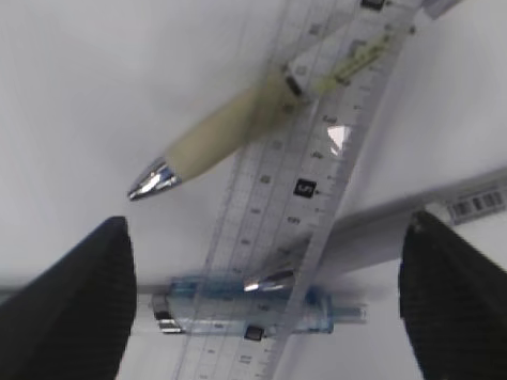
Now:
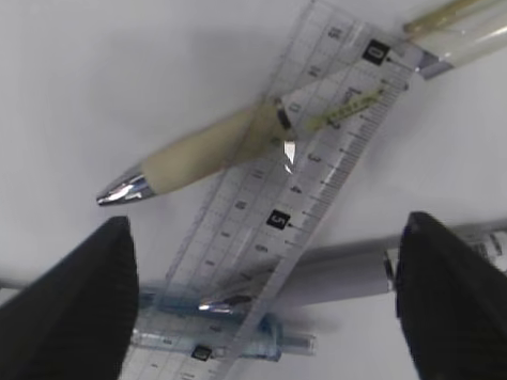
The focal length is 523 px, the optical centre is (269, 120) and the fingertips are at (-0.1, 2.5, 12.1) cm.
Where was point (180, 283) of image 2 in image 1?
[220, 266]
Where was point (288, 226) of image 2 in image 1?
[316, 194]
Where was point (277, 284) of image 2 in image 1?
[316, 255]
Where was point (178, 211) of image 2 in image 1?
[207, 194]
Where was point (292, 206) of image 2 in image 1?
[316, 173]
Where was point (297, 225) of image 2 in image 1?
[325, 191]
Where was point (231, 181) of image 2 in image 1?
[251, 156]
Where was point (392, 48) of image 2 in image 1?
out of view
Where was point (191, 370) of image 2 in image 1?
[248, 352]
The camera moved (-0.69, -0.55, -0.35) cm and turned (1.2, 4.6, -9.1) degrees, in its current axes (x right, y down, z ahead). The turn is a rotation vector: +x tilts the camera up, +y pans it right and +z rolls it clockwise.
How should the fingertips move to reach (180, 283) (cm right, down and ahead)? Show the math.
Match in image 1: (220, 266)
Lens distortion: small
Without the rotation = (220, 266) rotated by (-1.2, -4.6, 9.1) degrees = (153, 267)
Disparity in x = 153 - 180 = -27 px
Pixels from centre = 153 - 269 = -116 px
Depth = (focal length * move right - pixels from centre * move ahead) / disparity = (523 * (-0.69) - (-116) * (-0.35)) / (-27) = (-360.87 - 40.6) / (-27) = -401.47 / (-27) = 14.9 cm
Right of the camera = (x - centre x) * depth / focal length = (180 - 269) * 14.9 / 523 = -2.5 cm
Down from the camera = (y - centre y) * depth / focal length = (283 - 120) * 14.9 / 523 = 4.6 cm
Offset = (right, down, depth) - fingertips = (-2.5, 4.6, 14.9) - (-0.1, 2.5, 12.1) = (-2.4, 2.1, 2.8) cm
Would the fingertips close on that exact spot? no
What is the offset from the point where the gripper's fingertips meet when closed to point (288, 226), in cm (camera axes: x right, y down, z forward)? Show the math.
Match in image 1: (316, 194)
Lens distortion: small
Without the rotation = (316, 194) rotated by (-1.2, -4.6, 9.1) degrees = (261, 208)
Disparity in x = 261 - 288 = -27 px
Pixels from centre = 261 - 269 = -8 px
Depth = (focal length * move right - pixels from centre * move ahead) / disparity = (523 * (-0.69) - (-8) * (-0.35)) / (-27) = (-360.87 - 2.8) / (-27) = -363.67 / (-27) = 13.5 cm
Right of the camera = (x - centre x) * depth / focal length = (288 - 269) * 13.5 / 523 = 0.5 cm
Down from the camera = (y - centre y) * depth / focal length = (226 - 120) * 13.5 / 523 = 2.7 cm
Offset = (right, down, depth) - fingertips = (0.5, 2.7, 13.5) - (-0.1, 2.5, 12.1) = (0.6, 0.2, 1.4) cm
Would the fingertips close on that exact spot? maybe
